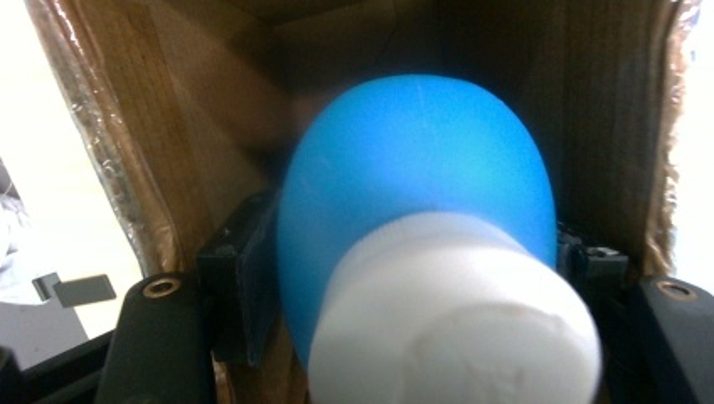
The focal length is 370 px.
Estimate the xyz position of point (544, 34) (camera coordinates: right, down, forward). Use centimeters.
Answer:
(4.3, -3.8, 8.3)

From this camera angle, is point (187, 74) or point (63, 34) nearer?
point (63, 34)

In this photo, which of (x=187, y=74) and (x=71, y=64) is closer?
(x=71, y=64)

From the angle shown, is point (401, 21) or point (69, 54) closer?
point (69, 54)

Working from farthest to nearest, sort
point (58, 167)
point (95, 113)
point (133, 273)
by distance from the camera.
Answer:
point (133, 273), point (58, 167), point (95, 113)

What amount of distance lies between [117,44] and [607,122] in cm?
9.4

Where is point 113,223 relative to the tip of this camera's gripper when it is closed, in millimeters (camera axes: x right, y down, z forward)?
(-187, 8, 151)

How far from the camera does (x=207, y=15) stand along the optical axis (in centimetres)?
11.5

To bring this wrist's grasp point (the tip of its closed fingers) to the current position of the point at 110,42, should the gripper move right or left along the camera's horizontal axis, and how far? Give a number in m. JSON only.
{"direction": "left", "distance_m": 0.056}

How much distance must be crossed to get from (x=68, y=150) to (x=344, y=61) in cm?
19.9

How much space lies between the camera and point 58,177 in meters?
0.255

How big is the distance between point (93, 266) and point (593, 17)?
336mm

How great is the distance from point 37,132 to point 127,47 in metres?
0.243

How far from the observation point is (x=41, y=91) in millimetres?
236

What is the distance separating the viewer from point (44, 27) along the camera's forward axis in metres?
0.055

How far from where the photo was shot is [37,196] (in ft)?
0.857

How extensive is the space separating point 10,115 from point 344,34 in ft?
0.756

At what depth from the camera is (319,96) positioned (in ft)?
0.717

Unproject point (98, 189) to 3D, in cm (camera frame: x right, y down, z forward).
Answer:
(-18.2, -0.9, 25.5)

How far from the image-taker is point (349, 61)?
0.699 ft

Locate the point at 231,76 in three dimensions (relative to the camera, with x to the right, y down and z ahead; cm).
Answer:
(-4.4, -4.4, 12.9)

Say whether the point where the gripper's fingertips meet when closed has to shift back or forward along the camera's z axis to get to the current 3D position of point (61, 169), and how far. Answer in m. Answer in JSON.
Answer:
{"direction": "forward", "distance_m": 0.139}

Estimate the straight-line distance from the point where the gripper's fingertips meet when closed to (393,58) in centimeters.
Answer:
13.5

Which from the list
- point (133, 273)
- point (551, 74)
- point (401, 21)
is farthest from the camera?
point (133, 273)

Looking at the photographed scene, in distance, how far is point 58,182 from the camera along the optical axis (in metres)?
0.256

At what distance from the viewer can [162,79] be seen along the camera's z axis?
77 millimetres

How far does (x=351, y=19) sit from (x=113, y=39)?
6.29 inches
